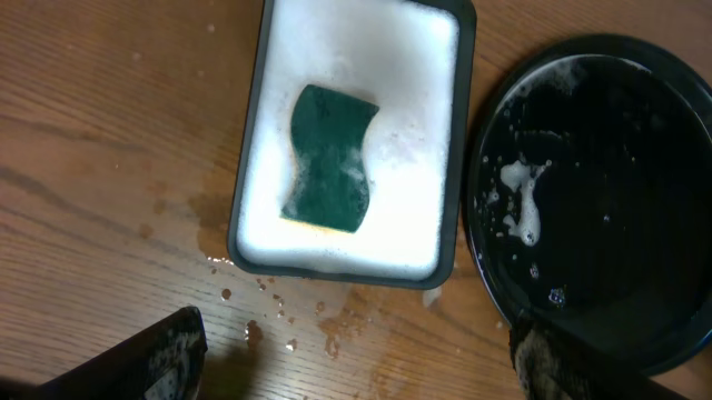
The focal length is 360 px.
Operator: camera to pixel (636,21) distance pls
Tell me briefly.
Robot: 0.411 m.
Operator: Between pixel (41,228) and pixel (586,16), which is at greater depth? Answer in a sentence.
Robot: Pixel (586,16), it's more distant.
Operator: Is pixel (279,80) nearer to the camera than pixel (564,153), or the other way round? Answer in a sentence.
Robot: That would be pixel (279,80).
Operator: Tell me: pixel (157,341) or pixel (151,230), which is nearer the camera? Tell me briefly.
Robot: Should be pixel (157,341).
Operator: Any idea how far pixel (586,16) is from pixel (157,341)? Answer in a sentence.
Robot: My estimate is 0.497 m.
